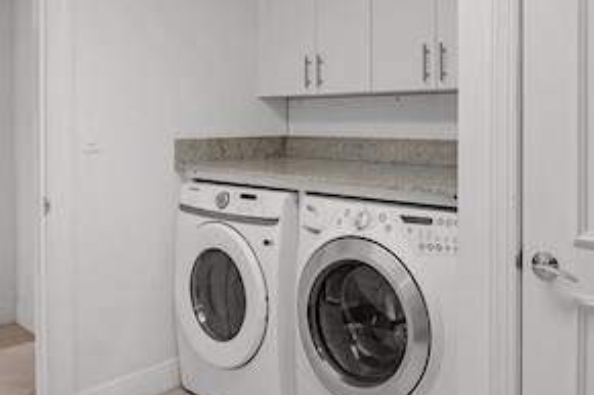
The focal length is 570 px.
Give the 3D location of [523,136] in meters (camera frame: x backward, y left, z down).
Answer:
(-1.36, -0.58, -0.16)

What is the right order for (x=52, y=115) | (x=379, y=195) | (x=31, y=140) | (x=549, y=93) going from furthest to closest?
(x=31, y=140) > (x=52, y=115) > (x=379, y=195) > (x=549, y=93)

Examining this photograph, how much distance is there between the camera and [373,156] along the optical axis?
9.00 ft

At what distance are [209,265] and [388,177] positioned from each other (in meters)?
0.92

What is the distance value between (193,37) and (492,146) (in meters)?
1.74

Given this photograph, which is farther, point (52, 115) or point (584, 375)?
point (52, 115)

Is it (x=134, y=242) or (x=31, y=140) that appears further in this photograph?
(x=31, y=140)

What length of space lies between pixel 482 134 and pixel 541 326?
0.50 meters

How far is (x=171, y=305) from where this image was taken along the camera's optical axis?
9.14 ft

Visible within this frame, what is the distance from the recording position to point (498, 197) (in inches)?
55.9

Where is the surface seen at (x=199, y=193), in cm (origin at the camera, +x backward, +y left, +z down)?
(-254, 40, -3)

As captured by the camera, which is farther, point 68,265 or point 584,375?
point 68,265

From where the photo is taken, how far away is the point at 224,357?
2.44m

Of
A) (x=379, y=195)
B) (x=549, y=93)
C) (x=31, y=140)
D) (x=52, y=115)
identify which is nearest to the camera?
(x=549, y=93)

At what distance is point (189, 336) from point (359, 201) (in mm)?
1090

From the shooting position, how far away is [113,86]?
2.47 metres

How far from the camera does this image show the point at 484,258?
1483 mm

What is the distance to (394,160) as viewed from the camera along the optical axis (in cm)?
267

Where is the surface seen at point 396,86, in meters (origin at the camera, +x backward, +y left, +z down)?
(-2.34, -0.43, -0.48)

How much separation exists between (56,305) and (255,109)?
1.25m

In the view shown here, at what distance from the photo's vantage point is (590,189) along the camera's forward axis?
1267 mm

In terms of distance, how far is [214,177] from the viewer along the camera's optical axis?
254 centimetres

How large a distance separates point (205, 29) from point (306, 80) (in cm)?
54
